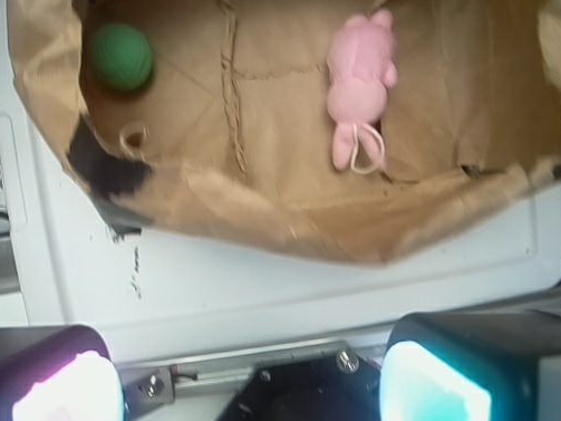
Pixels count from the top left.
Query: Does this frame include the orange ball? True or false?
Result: False
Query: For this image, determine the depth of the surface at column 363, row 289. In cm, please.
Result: 27.0
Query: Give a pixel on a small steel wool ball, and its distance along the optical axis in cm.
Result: No small steel wool ball in view
